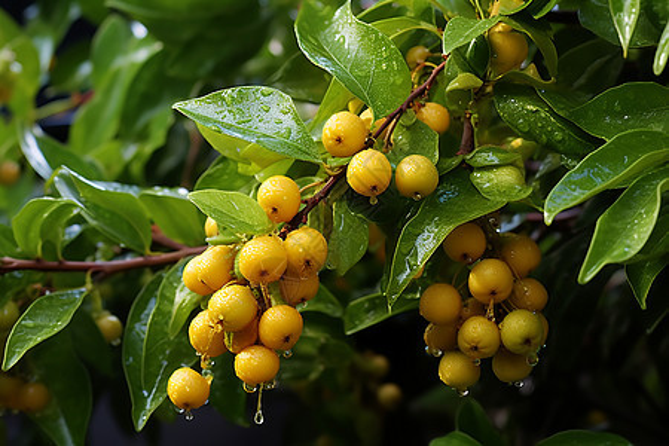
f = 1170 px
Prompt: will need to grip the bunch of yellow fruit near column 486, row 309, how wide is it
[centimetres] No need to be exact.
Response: 4cm

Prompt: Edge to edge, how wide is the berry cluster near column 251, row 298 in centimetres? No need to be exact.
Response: 4cm

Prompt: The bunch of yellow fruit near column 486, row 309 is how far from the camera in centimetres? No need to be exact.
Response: 35cm

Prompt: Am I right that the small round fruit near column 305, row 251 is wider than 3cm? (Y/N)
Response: N

